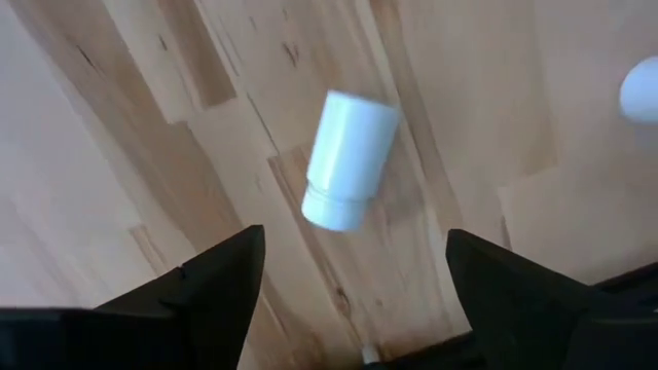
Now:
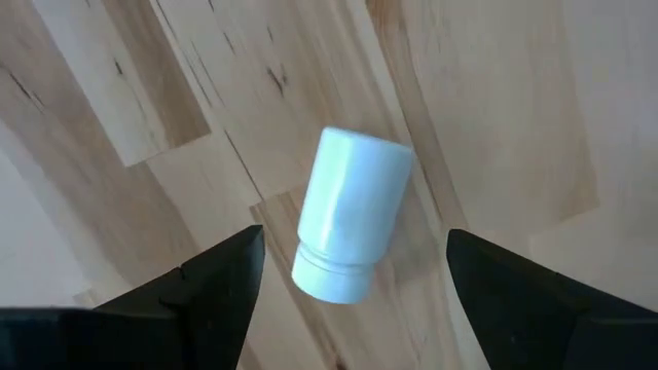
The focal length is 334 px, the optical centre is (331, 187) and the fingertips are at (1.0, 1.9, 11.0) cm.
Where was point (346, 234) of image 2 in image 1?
[344, 178]
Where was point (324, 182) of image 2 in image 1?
[328, 135]
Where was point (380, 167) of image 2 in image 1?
[372, 125]
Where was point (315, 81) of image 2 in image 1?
[321, 54]
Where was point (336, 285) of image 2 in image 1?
[335, 215]
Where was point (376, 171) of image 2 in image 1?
[369, 127]
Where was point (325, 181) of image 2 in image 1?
[329, 134]
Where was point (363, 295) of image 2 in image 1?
[357, 224]
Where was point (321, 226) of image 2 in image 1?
[325, 172]
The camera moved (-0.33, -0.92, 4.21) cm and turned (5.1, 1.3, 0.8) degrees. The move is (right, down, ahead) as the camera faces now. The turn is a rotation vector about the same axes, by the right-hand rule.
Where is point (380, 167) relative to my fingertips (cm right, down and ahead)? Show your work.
In image 1: (372, 125)
Lens distortion: small
With the camera's turn undone = (372, 125) rotated by (-5.1, -1.3, -0.8) degrees = (363, 155)
Disparity in x = 363 - 380 = -17 px
Pixels from centre = 363 - 331 = 32 px
Depth = (focal length · move right - pixels from centre · move ahead) / disparity = (334 · (-0.33) - 32 · 4.21) / (-17) = (-110.22 - 134.72) / (-17) = -244.94 / (-17) = 14.4 cm
Right of the camera = (x - centre x) · depth / focal length = (380 - 331) · 14.4 / 334 = 2.1 cm
Down from the camera = (y - centre y) · depth / focal length = (167 - 187) · 14.4 / 334 = -0.9 cm
From the fingertips = (right, down, depth) - fingertips = (2.1, -0.9, 14.4) - (1.0, 1.9, 11.0) = (1.1, -2.8, 3.4) cm
Between the fingers? no
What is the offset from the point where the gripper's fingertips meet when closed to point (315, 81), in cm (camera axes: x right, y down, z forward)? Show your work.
In image 1: (321, 54)
Lens distortion: small
With the camera's turn undone = (321, 54) rotated by (-5.1, -1.3, -0.8) degrees = (312, 87)
Disparity in y = 87 - 81 = 6 px, too small to triangulate
Depth by eye ≈ 17.1 cm
Right of the camera = (x - centre x) · depth / focal length = (315 - 331) · 17.1 / 334 = -0.8 cm
Down from the camera = (y - centre y) · depth / focal length = (81 - 187) · 17.1 / 334 = -5.4 cm
From the fingertips = (right, down, depth) - fingertips = (-0.8, -5.4, 17.1) - (1.0, 1.9, 11.0) = (-1.8, -7.3, 6.1) cm
Between the fingers? no
